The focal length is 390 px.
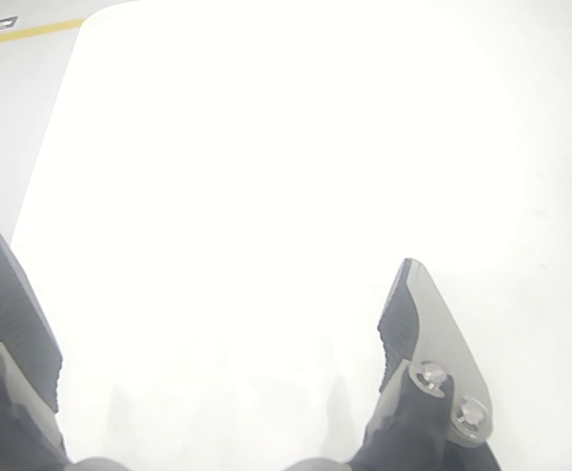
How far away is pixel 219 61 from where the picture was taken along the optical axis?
40.1 cm

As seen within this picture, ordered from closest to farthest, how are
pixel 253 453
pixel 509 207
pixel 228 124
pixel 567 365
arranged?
1. pixel 253 453
2. pixel 567 365
3. pixel 509 207
4. pixel 228 124

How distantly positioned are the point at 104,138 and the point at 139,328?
0.199m

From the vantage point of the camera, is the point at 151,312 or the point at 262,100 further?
the point at 262,100

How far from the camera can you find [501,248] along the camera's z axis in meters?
0.267

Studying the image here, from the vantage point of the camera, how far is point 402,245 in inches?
10.56

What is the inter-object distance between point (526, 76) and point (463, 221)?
0.188 m

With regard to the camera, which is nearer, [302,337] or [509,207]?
[302,337]

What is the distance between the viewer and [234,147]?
32.5 centimetres

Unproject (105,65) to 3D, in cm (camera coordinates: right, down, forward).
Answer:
(-20.3, -19.5, 40.7)

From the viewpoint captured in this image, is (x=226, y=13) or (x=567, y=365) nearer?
(x=567, y=365)

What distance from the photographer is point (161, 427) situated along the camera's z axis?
0.198 m

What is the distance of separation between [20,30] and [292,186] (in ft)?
8.551

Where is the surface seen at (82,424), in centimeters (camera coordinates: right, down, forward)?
(-11.4, 10.8, 19.7)

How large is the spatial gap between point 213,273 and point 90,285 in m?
0.087

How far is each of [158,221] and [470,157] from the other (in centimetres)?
24.1

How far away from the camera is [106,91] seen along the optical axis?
1.241ft

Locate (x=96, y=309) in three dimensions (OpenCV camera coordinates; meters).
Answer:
(-0.126, 0.049, 0.238)

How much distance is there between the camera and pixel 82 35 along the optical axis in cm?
44.5

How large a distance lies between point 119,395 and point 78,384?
0.094 feet

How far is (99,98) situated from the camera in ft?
1.221

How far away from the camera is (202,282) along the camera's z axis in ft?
0.825

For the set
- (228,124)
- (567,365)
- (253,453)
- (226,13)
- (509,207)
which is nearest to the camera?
(253,453)
